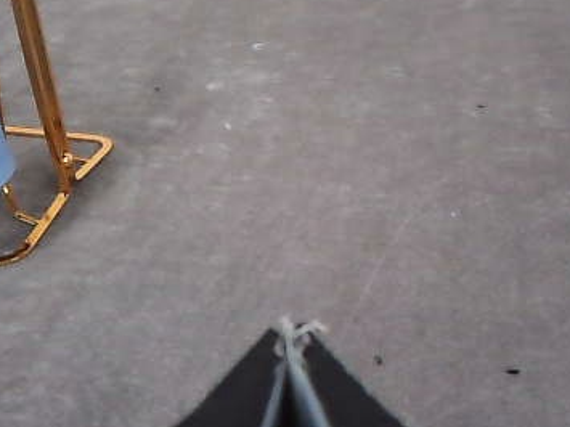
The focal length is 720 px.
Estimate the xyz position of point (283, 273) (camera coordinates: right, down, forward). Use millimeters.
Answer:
(-1, 28, 338)

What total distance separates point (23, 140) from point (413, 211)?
0.244 m

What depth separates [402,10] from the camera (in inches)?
25.33

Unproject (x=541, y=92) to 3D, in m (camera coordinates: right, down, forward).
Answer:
(0.177, -0.084, 0.497)

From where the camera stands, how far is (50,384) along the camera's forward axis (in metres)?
0.285

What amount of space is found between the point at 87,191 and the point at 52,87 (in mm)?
61

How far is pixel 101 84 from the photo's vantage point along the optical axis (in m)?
0.519

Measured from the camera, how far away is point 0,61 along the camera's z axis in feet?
1.823

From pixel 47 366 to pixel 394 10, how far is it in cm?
46.9

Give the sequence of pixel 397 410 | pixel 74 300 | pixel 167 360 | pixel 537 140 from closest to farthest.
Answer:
pixel 397 410 < pixel 167 360 < pixel 74 300 < pixel 537 140

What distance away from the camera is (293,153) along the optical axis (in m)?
0.433

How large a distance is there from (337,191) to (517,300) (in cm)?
11.8

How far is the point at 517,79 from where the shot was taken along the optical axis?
0.516 metres

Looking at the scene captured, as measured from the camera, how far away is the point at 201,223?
1.223 ft

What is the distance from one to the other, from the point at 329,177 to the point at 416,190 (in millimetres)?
49

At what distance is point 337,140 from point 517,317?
6.91 inches

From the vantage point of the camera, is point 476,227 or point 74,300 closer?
point 74,300

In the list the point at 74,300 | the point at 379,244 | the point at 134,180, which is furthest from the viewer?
the point at 134,180

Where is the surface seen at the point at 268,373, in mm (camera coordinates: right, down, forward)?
(-2, 24, 107)

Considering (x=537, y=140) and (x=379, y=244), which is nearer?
(x=379, y=244)

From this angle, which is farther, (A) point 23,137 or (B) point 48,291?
(A) point 23,137

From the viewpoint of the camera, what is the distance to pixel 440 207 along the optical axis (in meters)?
0.382

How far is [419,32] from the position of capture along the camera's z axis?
0.596 metres
